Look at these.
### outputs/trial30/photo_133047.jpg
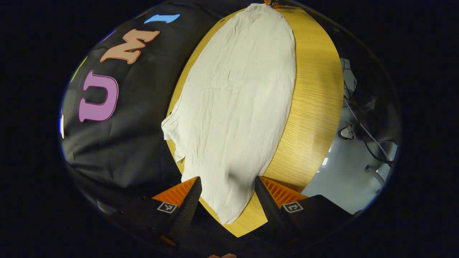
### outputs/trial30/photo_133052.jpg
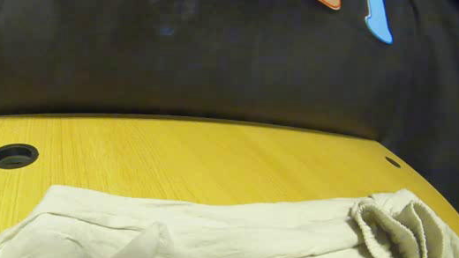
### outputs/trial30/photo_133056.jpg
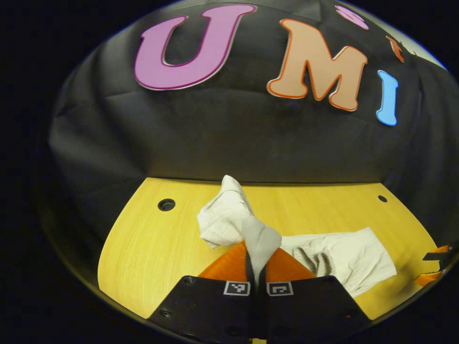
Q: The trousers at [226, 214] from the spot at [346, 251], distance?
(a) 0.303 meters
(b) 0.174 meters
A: a
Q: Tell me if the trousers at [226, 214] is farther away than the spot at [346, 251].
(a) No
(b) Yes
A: a
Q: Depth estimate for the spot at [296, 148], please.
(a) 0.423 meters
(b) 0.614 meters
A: a
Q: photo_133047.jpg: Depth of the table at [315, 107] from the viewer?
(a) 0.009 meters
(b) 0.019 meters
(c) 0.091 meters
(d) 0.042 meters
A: c
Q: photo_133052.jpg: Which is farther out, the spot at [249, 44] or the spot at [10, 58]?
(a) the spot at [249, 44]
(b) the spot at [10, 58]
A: a
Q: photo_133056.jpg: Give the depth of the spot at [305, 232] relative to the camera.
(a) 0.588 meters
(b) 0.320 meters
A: b
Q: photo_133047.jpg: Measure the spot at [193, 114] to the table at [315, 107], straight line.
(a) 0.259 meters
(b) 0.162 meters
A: a
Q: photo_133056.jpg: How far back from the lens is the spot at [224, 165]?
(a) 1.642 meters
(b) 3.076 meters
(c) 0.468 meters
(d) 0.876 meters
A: c
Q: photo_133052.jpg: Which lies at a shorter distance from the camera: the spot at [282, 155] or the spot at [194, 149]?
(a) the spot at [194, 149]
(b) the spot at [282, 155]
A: a
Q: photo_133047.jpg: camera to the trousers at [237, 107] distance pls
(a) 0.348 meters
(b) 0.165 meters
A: b
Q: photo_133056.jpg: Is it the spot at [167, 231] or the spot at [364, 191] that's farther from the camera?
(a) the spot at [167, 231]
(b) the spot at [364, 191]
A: b
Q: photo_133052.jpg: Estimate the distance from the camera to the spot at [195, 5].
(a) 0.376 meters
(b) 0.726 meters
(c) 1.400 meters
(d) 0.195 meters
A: a
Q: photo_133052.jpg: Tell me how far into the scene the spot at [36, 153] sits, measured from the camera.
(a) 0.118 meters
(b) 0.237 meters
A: b
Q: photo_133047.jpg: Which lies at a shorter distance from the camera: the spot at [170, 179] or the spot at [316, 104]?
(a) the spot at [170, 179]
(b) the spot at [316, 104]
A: b
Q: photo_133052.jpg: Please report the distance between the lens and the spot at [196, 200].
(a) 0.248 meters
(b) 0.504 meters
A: a
